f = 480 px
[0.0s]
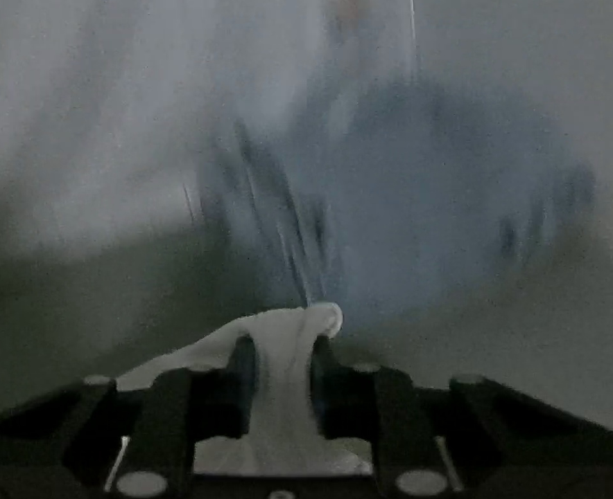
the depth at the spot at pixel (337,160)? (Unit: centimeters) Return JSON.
{"answer_cm": 43.9}
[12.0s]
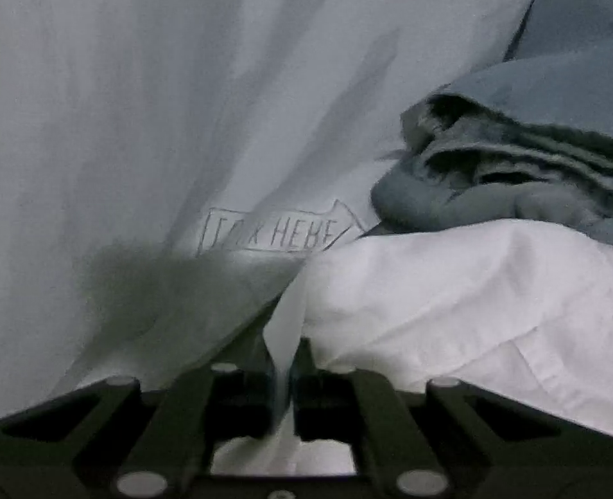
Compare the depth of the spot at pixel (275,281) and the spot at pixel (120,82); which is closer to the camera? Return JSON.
{"answer": "spot at pixel (120,82)"}
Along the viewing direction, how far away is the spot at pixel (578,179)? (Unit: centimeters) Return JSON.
{"answer_cm": 21.4}
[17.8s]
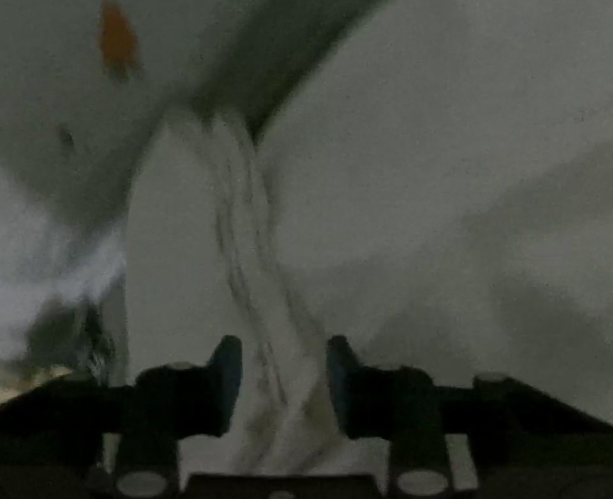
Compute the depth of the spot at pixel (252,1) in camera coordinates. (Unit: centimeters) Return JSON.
{"answer_cm": 34.6}
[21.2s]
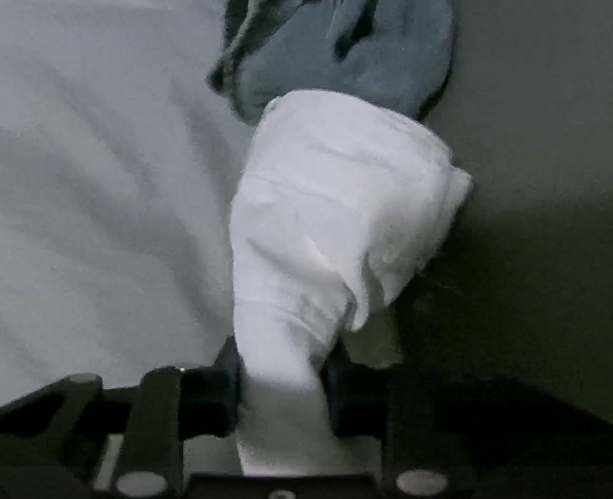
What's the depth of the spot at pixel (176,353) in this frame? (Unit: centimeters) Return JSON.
{"answer_cm": 43.5}
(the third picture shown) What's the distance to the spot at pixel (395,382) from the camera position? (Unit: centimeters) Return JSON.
{"answer_cm": 9.5}
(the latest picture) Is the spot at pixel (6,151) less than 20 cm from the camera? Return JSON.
{"answer": false}
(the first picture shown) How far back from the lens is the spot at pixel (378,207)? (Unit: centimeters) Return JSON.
{"answer_cm": 38.7}
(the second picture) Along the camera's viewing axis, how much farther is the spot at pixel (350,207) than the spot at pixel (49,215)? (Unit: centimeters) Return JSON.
{"answer_cm": 12.9}
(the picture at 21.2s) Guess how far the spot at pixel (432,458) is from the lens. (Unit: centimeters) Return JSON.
{"answer_cm": 6.4}
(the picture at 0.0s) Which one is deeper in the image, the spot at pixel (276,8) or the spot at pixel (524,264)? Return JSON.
{"answer": "spot at pixel (276,8)"}
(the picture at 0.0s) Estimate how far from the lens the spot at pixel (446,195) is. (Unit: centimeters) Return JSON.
{"answer_cm": 39.6}
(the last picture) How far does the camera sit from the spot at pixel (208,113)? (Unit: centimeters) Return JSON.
{"answer_cm": 45.8}
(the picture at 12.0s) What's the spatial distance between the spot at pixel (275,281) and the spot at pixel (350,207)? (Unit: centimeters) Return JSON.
{"answer_cm": 7.5}
